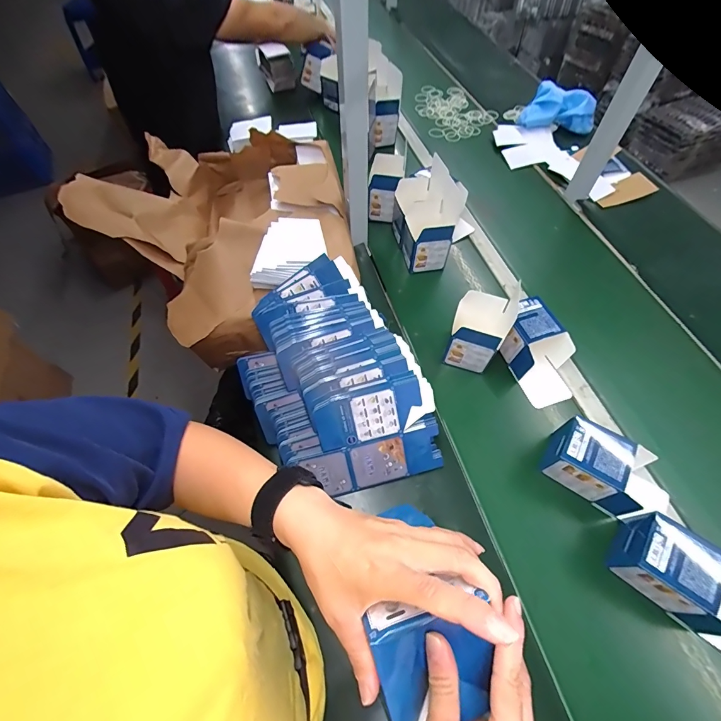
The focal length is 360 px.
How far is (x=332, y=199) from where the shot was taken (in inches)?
31.22

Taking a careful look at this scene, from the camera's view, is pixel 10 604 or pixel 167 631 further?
pixel 167 631

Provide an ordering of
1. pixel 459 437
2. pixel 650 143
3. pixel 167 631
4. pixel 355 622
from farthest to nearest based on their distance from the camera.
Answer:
pixel 650 143 → pixel 459 437 → pixel 355 622 → pixel 167 631

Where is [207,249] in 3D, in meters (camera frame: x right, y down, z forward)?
(-0.290, -0.210, 0.688)

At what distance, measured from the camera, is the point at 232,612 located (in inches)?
8.56

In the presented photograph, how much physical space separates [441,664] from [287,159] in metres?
0.968

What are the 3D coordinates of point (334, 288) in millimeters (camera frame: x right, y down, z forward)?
(-43, -120, 602)

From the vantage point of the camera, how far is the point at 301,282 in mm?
598

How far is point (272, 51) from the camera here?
106.8 centimetres

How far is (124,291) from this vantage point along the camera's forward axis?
1.570m

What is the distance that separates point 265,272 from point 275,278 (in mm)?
20

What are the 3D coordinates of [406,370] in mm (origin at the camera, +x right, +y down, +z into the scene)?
(69, 15, 547)

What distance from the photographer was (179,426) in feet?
1.060

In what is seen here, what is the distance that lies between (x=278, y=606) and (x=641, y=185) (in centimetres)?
115.9

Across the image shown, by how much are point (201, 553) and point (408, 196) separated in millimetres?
783

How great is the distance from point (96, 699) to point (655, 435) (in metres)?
0.767

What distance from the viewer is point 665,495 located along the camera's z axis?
56.4 cm

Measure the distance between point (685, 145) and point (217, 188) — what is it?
2.072 m

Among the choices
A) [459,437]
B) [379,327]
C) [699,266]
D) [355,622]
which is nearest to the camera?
[355,622]

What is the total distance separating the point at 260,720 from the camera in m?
0.213

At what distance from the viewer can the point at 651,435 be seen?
61.8 cm

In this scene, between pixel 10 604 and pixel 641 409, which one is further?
pixel 641 409

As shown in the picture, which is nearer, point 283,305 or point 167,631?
point 167,631
